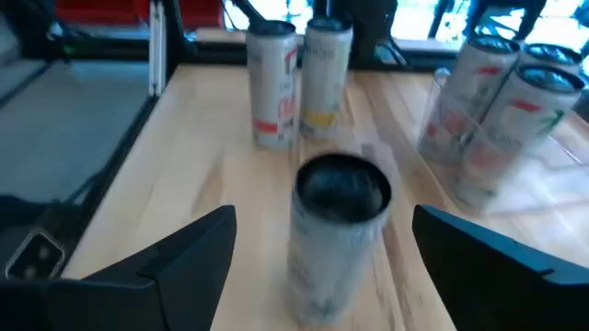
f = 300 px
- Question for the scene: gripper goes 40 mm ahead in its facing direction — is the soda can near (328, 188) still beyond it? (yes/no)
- Yes.
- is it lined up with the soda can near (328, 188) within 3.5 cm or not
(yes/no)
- Yes.
